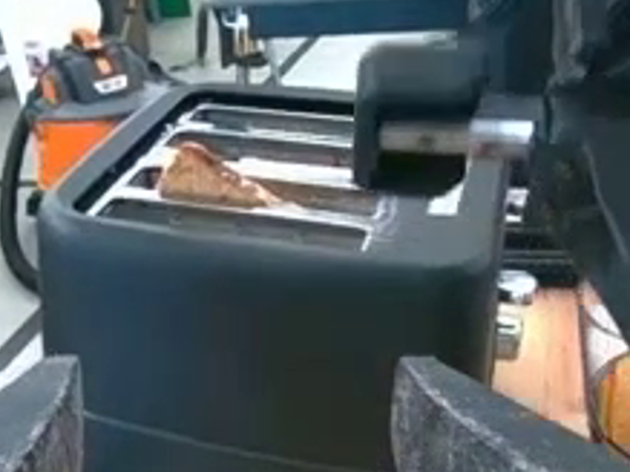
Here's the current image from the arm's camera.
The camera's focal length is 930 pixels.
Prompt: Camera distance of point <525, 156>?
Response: 313mm.

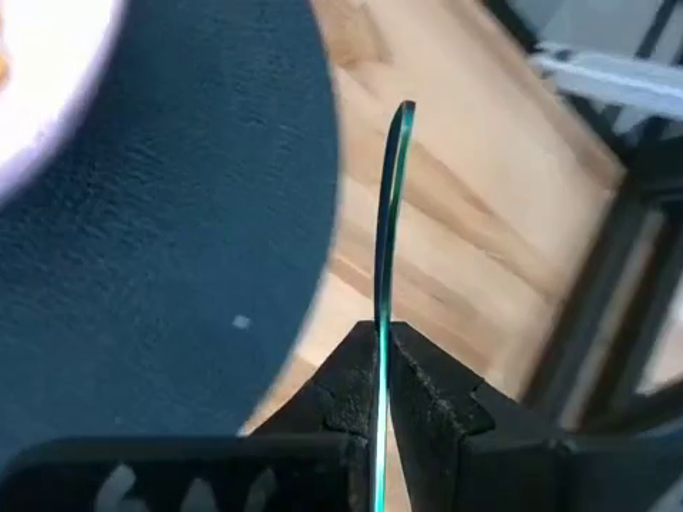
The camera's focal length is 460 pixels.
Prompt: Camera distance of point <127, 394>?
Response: 197mm.

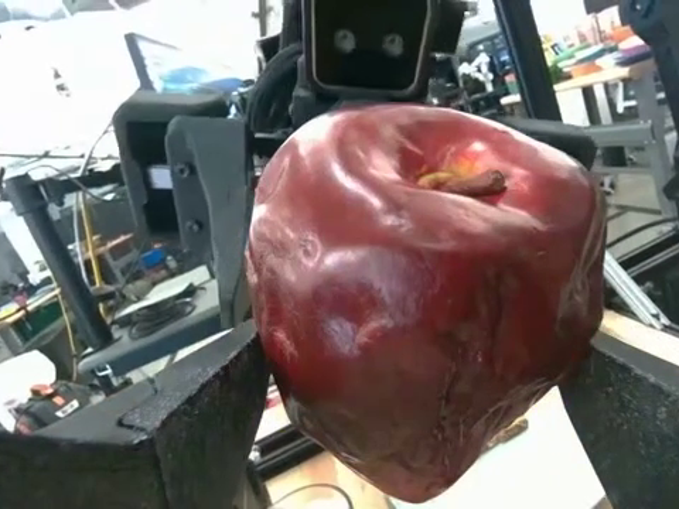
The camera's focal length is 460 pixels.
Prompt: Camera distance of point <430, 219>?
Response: 73mm.

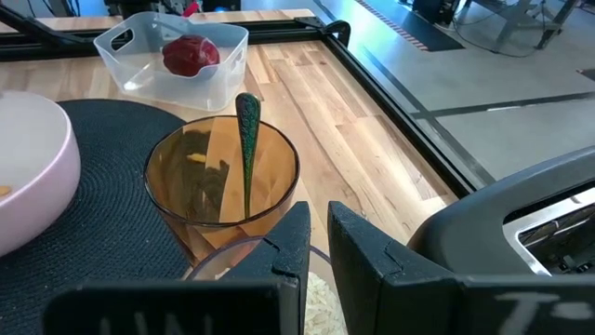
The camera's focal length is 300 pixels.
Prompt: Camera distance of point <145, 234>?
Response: 314mm.

